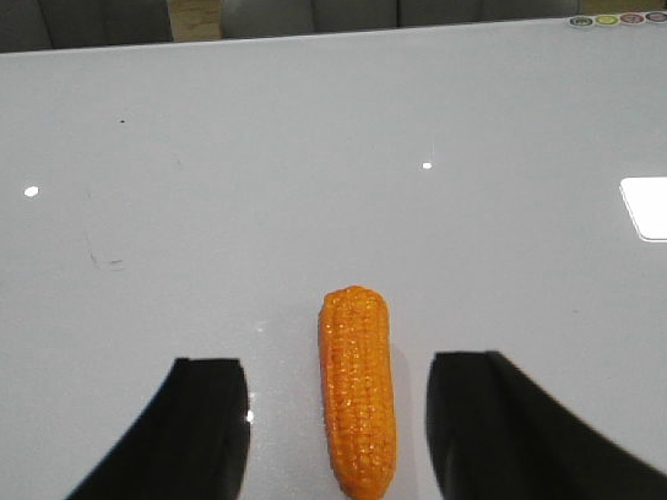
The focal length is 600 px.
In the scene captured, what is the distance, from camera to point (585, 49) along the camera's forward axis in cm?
68.8

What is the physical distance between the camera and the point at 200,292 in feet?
1.52

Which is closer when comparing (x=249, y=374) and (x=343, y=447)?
(x=343, y=447)

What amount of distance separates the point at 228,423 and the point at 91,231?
473mm

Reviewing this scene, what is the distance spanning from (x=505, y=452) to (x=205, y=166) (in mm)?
526

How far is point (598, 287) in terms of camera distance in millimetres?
437

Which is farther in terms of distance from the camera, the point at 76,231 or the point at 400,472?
the point at 76,231

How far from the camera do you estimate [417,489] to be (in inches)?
13.45

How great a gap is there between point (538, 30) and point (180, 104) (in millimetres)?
435

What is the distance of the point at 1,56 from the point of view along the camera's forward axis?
796mm

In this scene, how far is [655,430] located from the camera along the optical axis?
0.36 metres

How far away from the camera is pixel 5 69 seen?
76.7 centimetres

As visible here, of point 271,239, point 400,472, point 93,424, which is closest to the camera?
point 400,472

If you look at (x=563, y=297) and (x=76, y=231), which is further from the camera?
(x=76, y=231)

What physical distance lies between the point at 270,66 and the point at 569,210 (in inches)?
15.50

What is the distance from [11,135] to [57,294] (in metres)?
0.27

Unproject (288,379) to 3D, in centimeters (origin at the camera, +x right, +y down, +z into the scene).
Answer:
(-3.0, 8.5, 40.0)

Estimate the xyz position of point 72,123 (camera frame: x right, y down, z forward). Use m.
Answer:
(-0.285, -0.139, 0.657)

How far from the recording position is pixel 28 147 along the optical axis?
2.062 ft

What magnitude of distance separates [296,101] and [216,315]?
11.95 inches

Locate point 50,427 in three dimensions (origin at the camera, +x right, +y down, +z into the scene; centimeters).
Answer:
(-18.0, 11.3, 38.7)

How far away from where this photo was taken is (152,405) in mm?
97

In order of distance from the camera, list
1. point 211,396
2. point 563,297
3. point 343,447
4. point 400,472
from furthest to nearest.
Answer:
1. point 563,297
2. point 400,472
3. point 343,447
4. point 211,396
